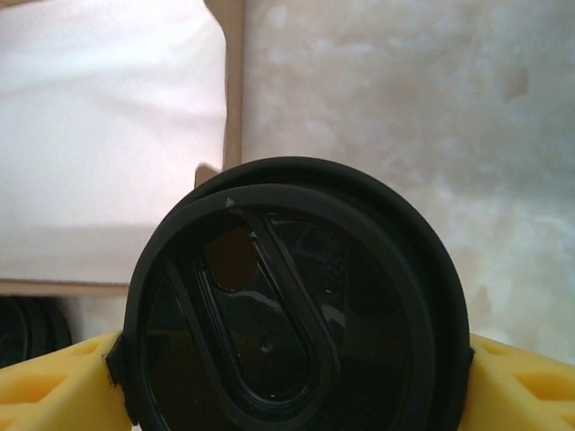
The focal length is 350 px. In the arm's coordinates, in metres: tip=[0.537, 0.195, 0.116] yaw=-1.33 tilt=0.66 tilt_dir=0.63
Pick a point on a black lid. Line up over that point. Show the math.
Black lid: at (296, 314)
Where the gripper would land: (290, 352)
Offset right in the picture ~ 0.007 m
Offset up in the picture ~ 0.012 m
Picture right, in the arm's axes = (cos(yaw), sin(yaw)) = (cos(-1.33), sin(-1.33)) = (0.238, -0.971)
Picture up, in the arm's axes = (-sin(yaw), cos(yaw)) = (0.971, 0.238)
Move = offset right * picture right + offset up * picture up = 0.007 * (0.238, -0.971) + 0.012 * (0.971, 0.238) = (0.013, -0.004) m
Target = tip + move = (0.537, 0.195) + (0.013, -0.004) = (0.550, 0.191) m
Length of the move = sqrt(0.013**2 + (-0.004)**2) = 0.014 m
Lined up before moving (within 0.02 m)? 0.014 < 0.02, so yes
